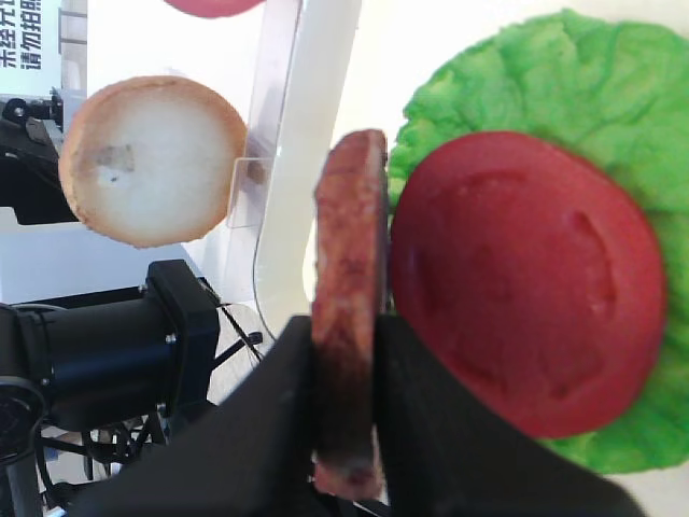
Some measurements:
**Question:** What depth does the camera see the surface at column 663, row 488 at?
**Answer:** 14.3 centimeters from the camera.

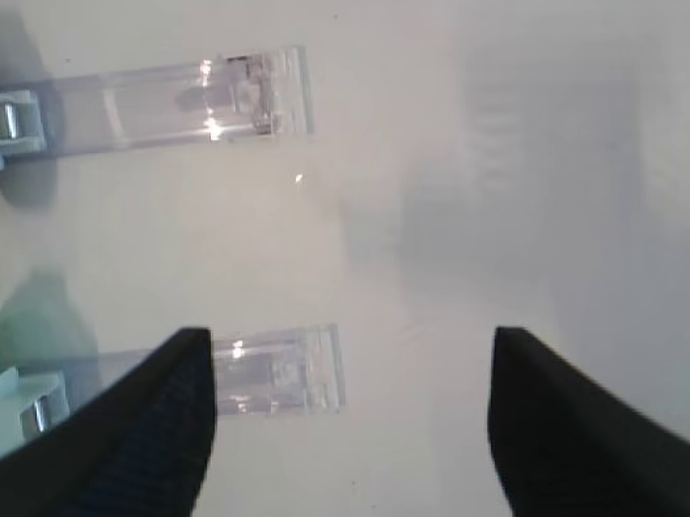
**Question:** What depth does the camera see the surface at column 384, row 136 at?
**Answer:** 28.0 centimeters from the camera.

